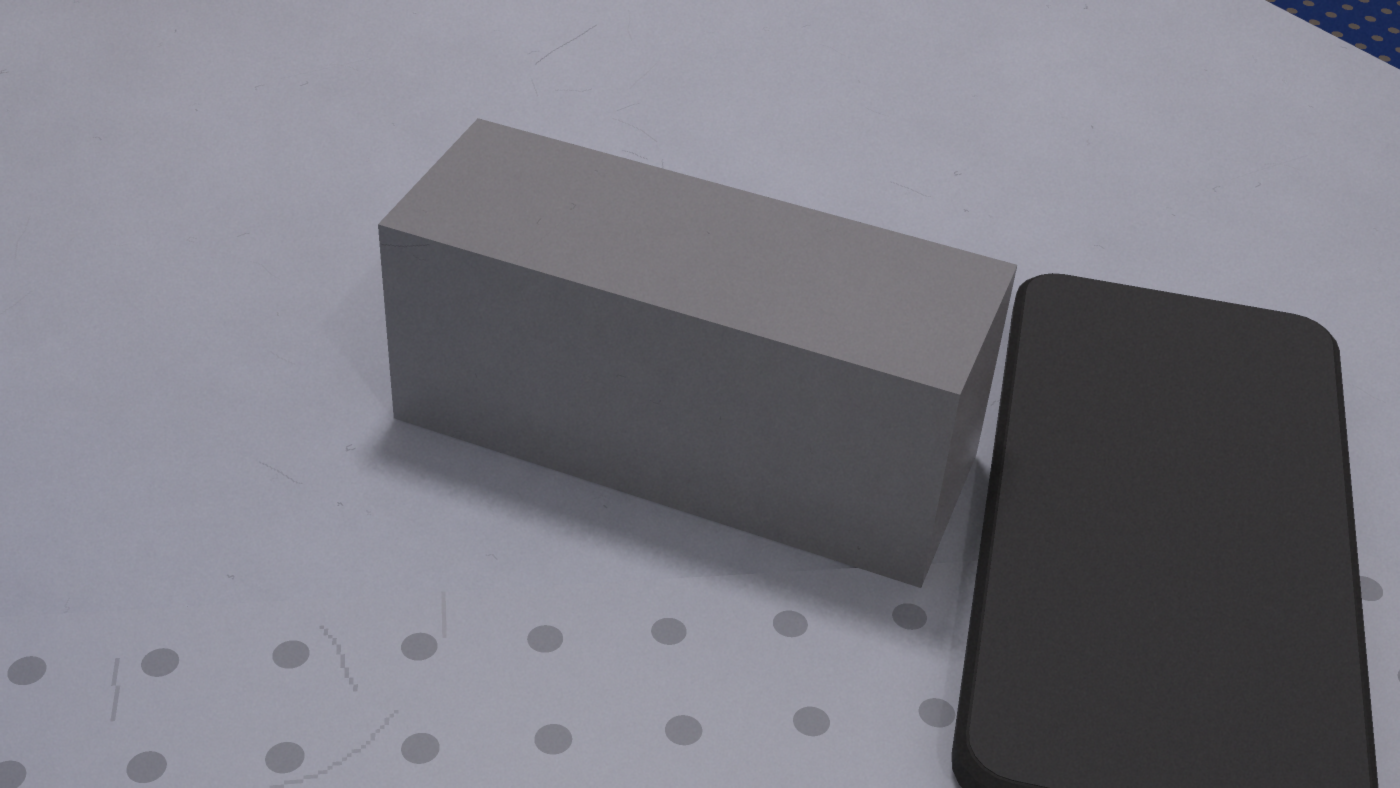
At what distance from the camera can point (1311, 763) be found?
0.296 meters

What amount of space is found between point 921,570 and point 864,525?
0.014m

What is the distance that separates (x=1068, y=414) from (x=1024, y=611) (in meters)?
0.057

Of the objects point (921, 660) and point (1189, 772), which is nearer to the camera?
point (1189, 772)

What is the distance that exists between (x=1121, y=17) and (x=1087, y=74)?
0.036m

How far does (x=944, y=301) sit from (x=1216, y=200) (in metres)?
0.147

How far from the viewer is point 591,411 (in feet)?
1.104

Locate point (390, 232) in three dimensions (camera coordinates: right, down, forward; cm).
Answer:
(-5.7, -3.0, 32.8)

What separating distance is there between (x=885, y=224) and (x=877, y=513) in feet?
0.378

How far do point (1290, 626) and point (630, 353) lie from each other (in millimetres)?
129

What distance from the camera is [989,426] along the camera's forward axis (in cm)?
36.8

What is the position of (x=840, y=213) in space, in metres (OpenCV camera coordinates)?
(0.034, -0.043, 0.423)

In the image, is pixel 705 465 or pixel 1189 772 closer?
pixel 1189 772

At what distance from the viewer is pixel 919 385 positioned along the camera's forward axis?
30.2 cm

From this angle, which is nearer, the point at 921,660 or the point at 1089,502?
the point at 921,660

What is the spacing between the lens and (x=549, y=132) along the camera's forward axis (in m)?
0.443

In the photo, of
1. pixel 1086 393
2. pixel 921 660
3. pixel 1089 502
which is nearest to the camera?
pixel 921 660

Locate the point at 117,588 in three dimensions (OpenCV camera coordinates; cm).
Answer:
(-10.6, 3.5, 32.2)

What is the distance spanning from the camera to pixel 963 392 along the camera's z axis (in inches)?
11.97

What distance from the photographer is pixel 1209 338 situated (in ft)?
1.248

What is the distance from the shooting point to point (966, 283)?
32.4cm

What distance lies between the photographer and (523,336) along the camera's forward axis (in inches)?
13.04

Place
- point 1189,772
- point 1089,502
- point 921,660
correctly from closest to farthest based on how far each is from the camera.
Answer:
point 1189,772
point 921,660
point 1089,502
